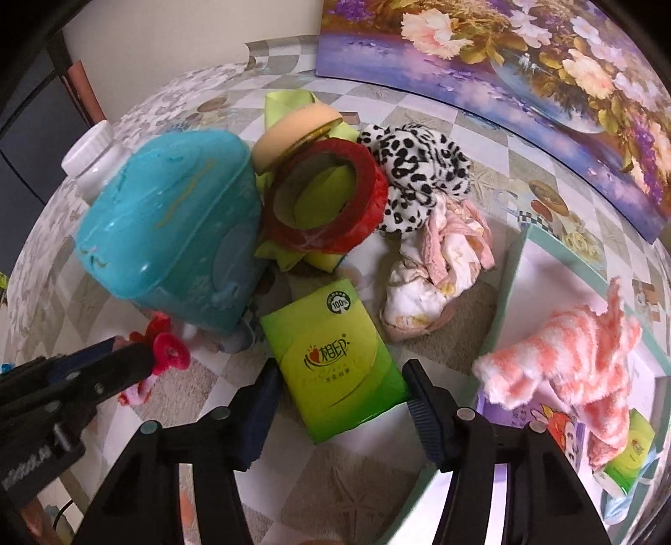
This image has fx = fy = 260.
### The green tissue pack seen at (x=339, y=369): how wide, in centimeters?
About 4.5 centimeters

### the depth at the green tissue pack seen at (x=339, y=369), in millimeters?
About 105 millimeters

